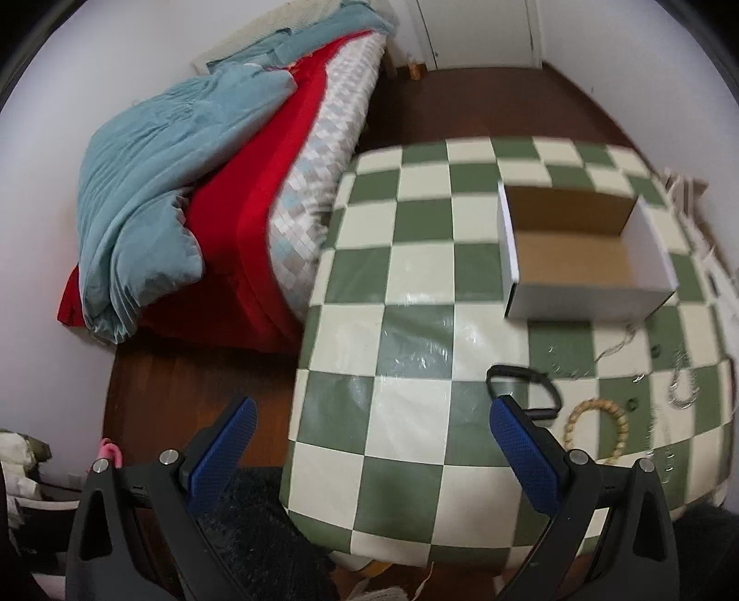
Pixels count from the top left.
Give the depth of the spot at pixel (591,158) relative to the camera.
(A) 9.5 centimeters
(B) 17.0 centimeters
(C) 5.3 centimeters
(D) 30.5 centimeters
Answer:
(D)
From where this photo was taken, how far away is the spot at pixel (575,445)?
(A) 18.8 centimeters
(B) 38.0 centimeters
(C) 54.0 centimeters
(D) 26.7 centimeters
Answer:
(A)
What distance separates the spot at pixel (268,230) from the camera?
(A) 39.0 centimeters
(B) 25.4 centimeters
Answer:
(A)
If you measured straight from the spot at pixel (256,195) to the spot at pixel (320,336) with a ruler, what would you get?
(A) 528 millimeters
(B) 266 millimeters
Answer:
(B)
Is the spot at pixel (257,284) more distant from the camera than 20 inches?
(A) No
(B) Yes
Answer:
(A)
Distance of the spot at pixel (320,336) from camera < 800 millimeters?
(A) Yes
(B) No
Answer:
(A)
